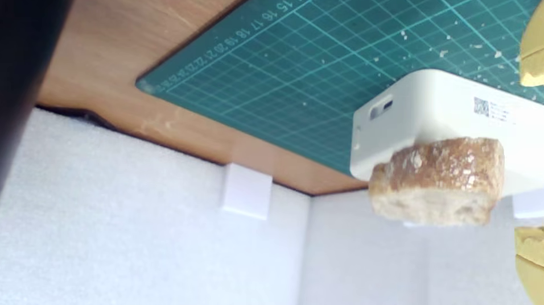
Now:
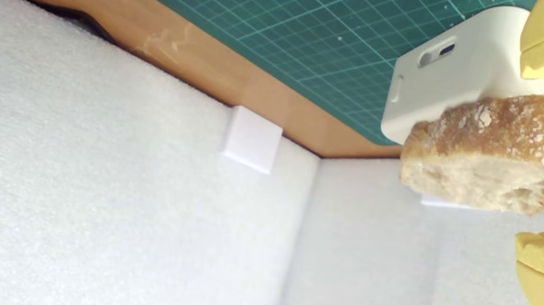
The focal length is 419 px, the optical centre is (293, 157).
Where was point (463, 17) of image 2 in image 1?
[394, 80]
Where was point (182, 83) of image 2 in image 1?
[178, 153]
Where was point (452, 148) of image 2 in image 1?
[400, 185]
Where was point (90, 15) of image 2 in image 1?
[93, 111]
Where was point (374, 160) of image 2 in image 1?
[358, 191]
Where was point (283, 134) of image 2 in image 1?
[274, 182]
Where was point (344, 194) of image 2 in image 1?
[337, 226]
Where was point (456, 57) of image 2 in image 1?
[394, 111]
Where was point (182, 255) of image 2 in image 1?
out of view
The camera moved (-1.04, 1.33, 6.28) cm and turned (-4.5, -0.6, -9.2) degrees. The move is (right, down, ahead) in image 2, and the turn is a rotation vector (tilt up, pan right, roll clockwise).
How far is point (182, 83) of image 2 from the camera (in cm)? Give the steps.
In image 1: (178, 153)
Lens distortion: small
Without the rotation = (178, 153) rotated by (4.5, 0.6, 9.2) degrees = (187, 102)
Parallax in y = 102 - 83 = 19 px
Pixels from centre = 102 - 157 = -55 px
Depth = (focal length × move down - pixels from centre × move ahead) / parallax = (419 × 1.33 - (-55) × 6.28) / 19 = (557.27 - (-345.4)) / 19 = 902.67 / 19 = 47.5 cm
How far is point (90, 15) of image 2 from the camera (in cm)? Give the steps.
In image 1: (93, 111)
Lens distortion: small
Without the rotation = (93, 111) rotated by (4.5, 0.6, 9.2) degrees = (108, 46)
Parallax in y = 46 - 15 = 31 px
Pixels from centre = 46 - 157 = -111 px
Depth = (focal length × move down - pixels from centre × move ahead) / parallax = (419 × 1.33 - (-111) × 6.28) / 31 = (557.27 - (-697.08)) / 31 = 1254.35 / 31 = 40.5 cm
